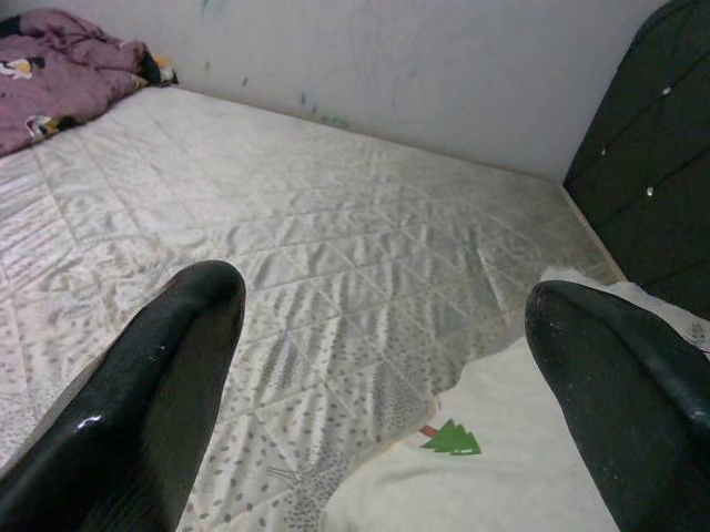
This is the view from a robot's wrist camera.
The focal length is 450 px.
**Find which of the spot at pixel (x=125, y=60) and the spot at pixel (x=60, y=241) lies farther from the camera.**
spot at pixel (x=125, y=60)

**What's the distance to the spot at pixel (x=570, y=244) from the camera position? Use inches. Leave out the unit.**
42.5

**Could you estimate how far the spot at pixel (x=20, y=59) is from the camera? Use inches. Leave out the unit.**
45.7

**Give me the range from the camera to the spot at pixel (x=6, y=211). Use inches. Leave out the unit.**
28.9

